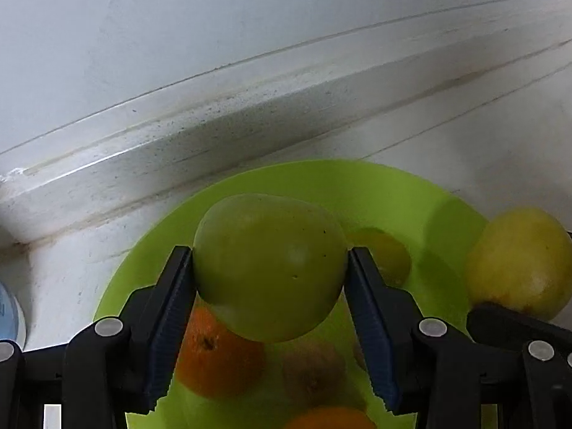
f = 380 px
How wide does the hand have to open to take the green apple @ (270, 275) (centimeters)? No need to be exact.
4 cm
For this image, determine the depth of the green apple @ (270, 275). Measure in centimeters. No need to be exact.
10 cm
